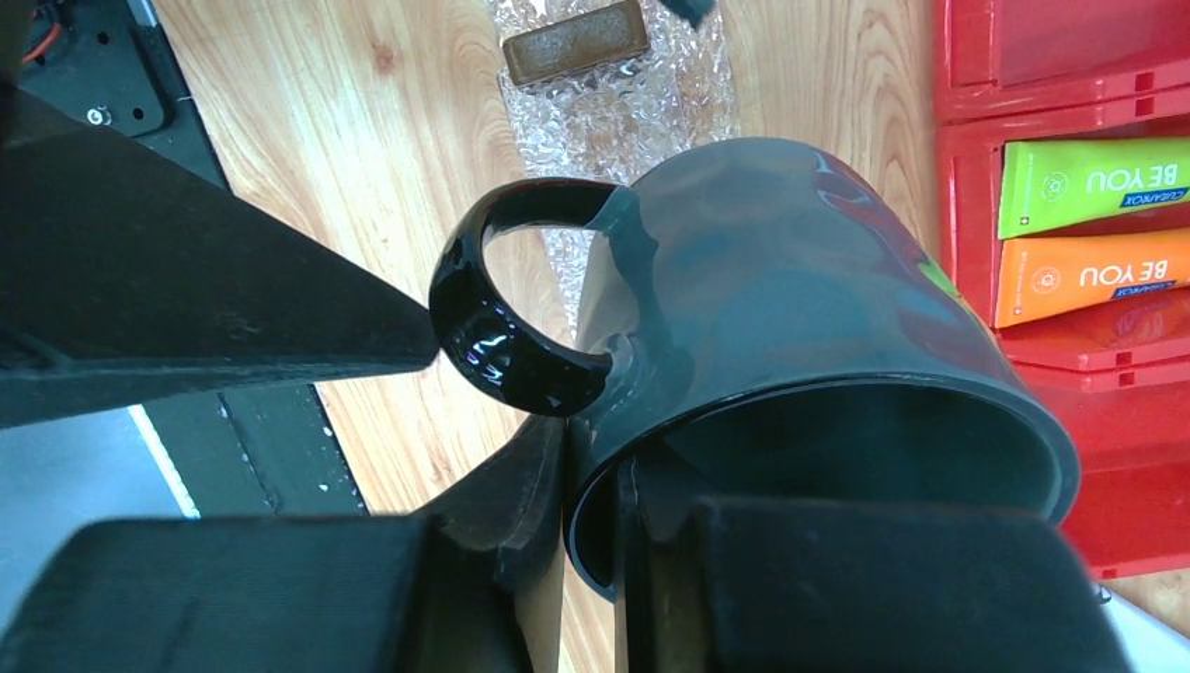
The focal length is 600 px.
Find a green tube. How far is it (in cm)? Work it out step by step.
Location: (1077, 181)
Edges: (1092, 140), (1094, 218)
Size in the image = √((1094 - 1092)² + (218 - 140)²) = 78 px
True size ≈ 3.7 cm
Distance from the camera = focal length · true size / size in the image = 600 · 3.7 / 78 = 28.5 cm
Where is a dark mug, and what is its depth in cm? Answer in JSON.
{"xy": [782, 356], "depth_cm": 8.7}
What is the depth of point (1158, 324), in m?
0.290
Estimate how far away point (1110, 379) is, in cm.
27.7
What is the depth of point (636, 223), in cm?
13.1
